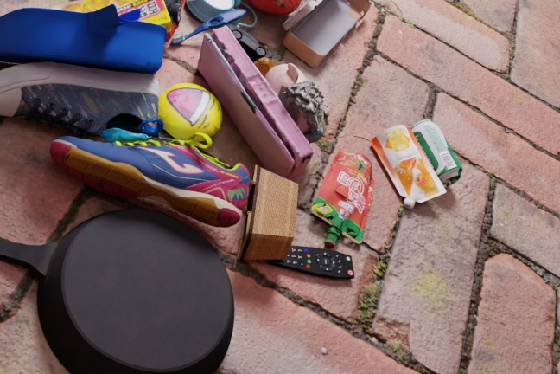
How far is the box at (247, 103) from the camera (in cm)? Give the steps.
Opposite edges: (204, 33), (299, 176)
Physical size ≈ 23.7 cm
Size in pixels = √((299 - 204)² + (176 - 33)²) = 172 px
Focal length ≈ 790 px
Distance from the camera = focal length · physical size / size in pixels = 790 · 23.7 / 172 = 108.9 cm
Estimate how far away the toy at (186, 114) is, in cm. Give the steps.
Opposite edges: (157, 112), (222, 112)
Physical size ≈ 8.7 cm
Size in pixels = 222 - 157 = 65 px
Distance from the camera = focal length · physical size / size in pixels = 790 · 8.7 / 65 = 105.7 cm
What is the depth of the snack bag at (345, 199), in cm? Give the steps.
Opposite edges: (352, 152), (331, 248)
Physical size ≈ 13.5 cm
Size in pixels = √((352 - 331)² + (248 - 152)²) = 98 px
Distance from the camera = focal length · physical size / size in pixels = 790 · 13.5 / 98 = 108.8 cm
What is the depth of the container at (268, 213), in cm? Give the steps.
Opposite edges: (268, 170), (253, 261)
Physical size ≈ 11.5 cm
Size in pixels = √((268 - 253)² + (261 - 170)²) = 92 px
Distance from the camera = focal length · physical size / size in pixels = 790 · 11.5 / 92 = 98.8 cm
